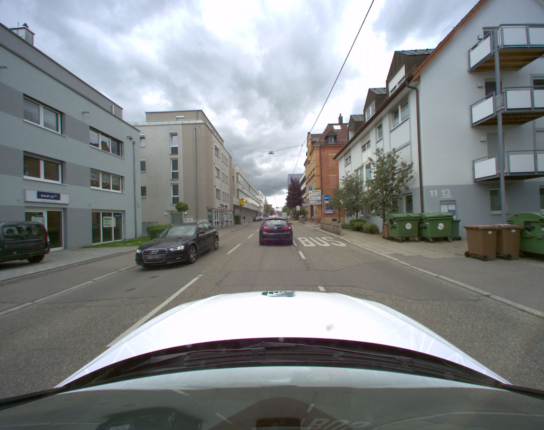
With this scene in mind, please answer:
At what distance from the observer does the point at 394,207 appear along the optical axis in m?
11.9

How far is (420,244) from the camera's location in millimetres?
9343

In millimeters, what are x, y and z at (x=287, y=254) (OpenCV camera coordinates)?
(469, 1569, 8027)

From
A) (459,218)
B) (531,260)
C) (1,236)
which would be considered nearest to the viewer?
(531,260)

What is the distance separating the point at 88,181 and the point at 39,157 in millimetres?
2633

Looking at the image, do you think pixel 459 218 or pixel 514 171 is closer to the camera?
pixel 514 171

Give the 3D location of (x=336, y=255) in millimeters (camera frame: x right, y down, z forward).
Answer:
(2304, 1549, 7688)

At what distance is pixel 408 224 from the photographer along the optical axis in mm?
10077

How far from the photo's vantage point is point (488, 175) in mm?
9917

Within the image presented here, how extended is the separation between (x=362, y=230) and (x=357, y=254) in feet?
26.2

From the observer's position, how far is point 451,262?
6.17 m

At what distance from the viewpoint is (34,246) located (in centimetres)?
743

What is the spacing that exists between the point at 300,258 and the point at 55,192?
13677mm

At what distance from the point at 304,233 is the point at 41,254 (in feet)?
48.7

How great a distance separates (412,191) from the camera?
11785mm

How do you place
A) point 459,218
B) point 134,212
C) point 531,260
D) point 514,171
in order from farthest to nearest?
1. point 134,212
2. point 459,218
3. point 514,171
4. point 531,260

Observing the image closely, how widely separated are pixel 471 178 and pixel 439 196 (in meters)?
1.92

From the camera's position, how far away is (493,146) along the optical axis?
1072 cm

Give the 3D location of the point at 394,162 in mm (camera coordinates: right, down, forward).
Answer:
(6613, -2832, 11353)

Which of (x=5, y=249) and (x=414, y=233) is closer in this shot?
(x=5, y=249)

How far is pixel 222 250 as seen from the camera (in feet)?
32.4

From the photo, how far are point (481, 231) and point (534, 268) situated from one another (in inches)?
53.4

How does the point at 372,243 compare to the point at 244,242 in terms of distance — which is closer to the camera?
the point at 372,243
